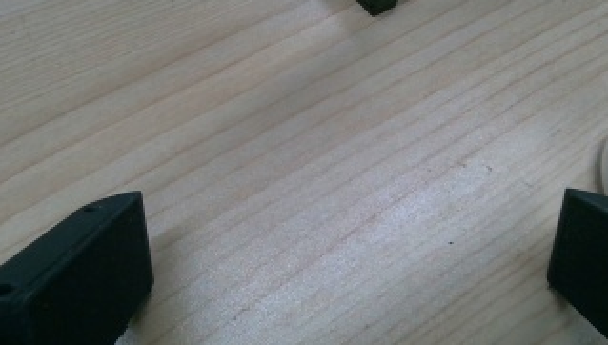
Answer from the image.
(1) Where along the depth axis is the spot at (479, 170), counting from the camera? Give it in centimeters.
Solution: 15.3 centimeters
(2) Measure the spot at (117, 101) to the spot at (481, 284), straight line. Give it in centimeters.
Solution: 15.3 centimeters
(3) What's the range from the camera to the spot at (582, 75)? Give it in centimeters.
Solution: 17.5 centimeters
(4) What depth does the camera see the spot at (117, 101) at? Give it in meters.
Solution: 0.169 meters
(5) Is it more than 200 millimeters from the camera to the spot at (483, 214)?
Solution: no
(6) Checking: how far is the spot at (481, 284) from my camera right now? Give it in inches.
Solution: 5.3 inches
